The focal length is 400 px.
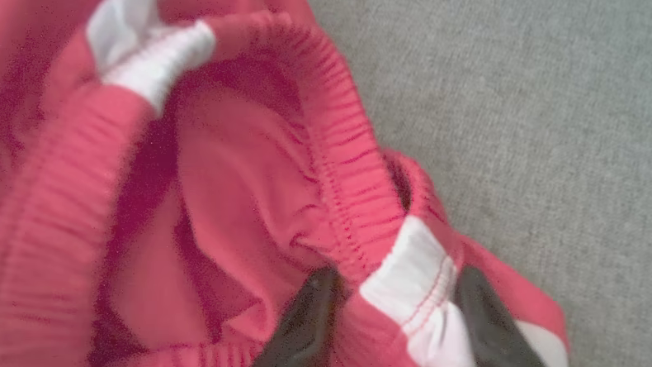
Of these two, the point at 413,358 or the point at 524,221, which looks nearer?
the point at 413,358

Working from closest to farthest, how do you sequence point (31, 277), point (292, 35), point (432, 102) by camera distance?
point (31, 277), point (292, 35), point (432, 102)

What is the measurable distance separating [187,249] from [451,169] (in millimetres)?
74

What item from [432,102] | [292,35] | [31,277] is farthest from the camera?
[432,102]

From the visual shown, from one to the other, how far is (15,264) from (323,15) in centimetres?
12.4

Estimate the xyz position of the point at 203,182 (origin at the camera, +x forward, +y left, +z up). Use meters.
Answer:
(0.091, 0.025, 0.000)

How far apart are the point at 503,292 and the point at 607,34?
0.107 metres

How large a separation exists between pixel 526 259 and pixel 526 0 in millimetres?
101

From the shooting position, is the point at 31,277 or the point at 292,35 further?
the point at 292,35

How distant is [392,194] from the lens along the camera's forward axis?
9.4cm

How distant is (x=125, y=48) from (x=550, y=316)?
108 mm

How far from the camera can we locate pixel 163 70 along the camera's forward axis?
8.6 centimetres

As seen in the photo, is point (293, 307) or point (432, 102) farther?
point (432, 102)

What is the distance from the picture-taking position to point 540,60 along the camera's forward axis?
13.3 cm

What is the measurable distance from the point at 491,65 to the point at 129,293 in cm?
12.3

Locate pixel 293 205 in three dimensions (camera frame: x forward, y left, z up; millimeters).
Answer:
(98, 7, -5)

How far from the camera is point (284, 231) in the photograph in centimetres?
9.5

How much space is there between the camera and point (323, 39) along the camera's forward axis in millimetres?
103

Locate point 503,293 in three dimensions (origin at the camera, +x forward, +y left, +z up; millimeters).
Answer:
(90, -43, -26)

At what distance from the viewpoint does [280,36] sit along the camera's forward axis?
0.100m

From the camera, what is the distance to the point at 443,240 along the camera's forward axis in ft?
0.296

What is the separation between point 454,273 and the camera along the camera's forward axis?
0.294ft

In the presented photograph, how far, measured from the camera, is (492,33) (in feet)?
0.464
